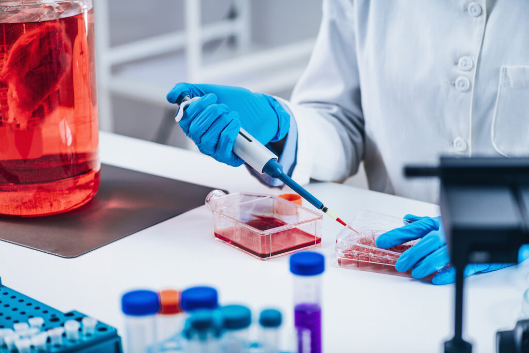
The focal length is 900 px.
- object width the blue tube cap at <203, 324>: 0.030 m.
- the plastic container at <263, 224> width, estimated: 0.072 m.
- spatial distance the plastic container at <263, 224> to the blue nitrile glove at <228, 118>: 0.145 m.
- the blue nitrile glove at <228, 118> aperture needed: 0.095 m.
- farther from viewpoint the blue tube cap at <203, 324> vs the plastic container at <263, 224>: The plastic container.
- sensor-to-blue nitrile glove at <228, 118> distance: 1.083 m.
